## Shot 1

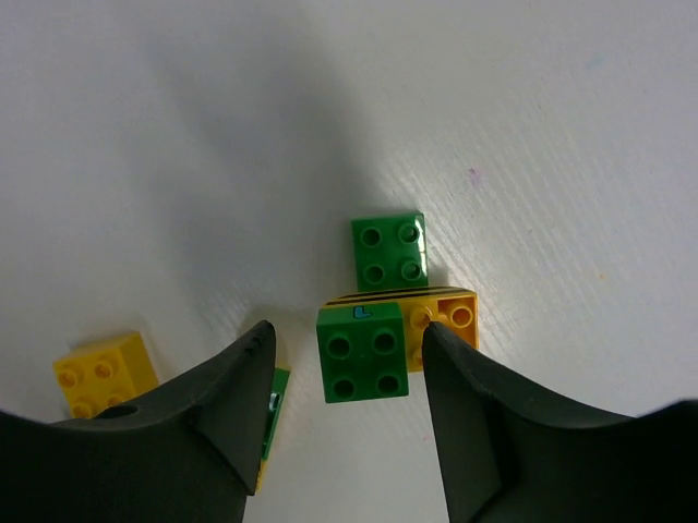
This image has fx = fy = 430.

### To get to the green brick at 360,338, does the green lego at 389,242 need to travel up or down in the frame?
down

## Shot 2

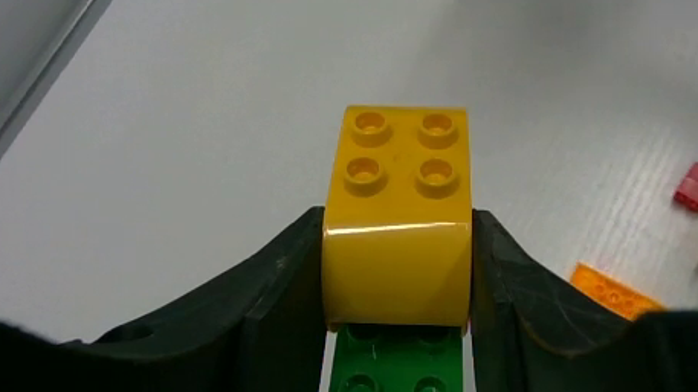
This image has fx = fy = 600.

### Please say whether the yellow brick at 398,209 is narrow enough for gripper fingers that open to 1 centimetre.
no

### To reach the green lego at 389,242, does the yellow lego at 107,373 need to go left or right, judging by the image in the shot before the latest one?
right

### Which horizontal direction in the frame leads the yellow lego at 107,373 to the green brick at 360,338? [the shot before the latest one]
right

